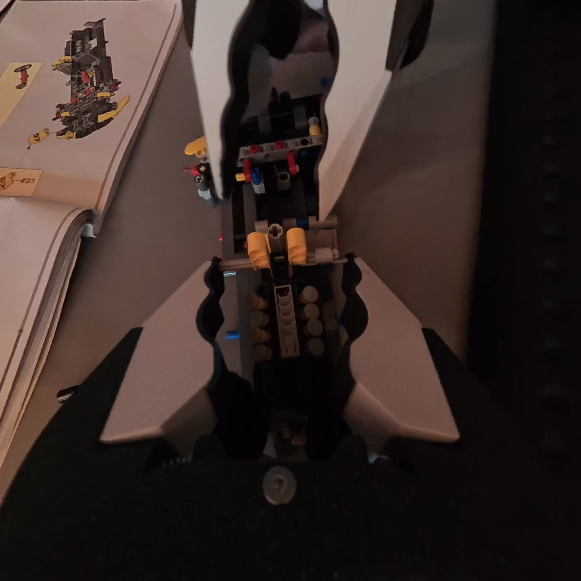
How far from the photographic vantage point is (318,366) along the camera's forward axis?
121 millimetres

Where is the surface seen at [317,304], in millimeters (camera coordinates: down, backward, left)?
(7, -130, -12)

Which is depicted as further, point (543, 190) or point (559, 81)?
point (559, 81)

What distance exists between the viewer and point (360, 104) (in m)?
0.11

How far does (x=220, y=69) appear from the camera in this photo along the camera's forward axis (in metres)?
0.12

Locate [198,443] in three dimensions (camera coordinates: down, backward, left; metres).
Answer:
(0.033, -0.058, 0.020)

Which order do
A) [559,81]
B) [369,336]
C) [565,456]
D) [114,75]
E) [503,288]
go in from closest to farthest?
[369,336] < [565,456] < [503,288] < [559,81] < [114,75]

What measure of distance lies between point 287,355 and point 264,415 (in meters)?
0.03

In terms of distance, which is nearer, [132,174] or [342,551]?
[342,551]

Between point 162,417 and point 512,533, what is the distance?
0.07 meters

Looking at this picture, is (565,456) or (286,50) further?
(286,50)

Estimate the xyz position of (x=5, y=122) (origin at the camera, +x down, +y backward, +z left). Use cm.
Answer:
(-14.1, -23.0, 24.3)

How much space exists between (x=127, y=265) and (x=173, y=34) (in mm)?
238

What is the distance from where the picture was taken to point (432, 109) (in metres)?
0.22

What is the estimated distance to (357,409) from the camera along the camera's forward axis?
69 millimetres

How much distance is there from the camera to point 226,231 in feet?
0.56

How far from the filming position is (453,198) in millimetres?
189

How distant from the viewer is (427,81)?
8.97 inches

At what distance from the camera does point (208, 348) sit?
82mm

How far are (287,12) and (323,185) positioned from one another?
9.0 centimetres

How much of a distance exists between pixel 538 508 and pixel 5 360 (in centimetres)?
23.6

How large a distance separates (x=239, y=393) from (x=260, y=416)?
0.01 meters

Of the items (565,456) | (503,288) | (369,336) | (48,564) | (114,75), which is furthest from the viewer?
(114,75)
